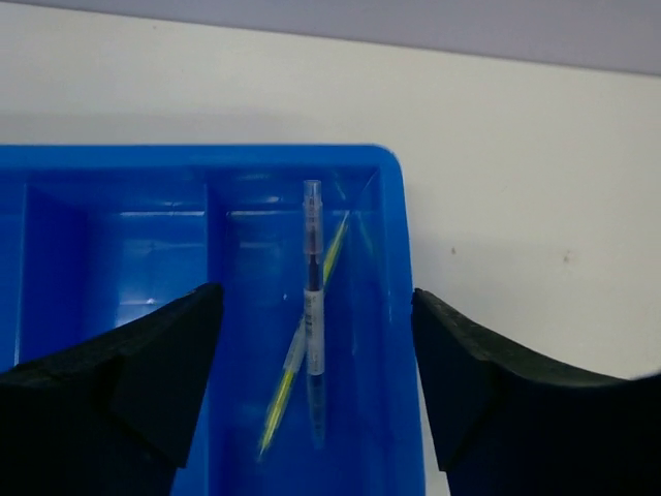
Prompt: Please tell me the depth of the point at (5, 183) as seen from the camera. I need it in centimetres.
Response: 18.8 centimetres

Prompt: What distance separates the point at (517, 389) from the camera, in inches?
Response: 2.6 inches

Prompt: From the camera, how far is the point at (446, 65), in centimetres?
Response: 29.1 centimetres

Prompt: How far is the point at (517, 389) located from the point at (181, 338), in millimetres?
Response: 86 millimetres

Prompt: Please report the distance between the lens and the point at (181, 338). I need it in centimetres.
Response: 11.2 centimetres

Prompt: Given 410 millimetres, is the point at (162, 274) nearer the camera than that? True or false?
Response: true

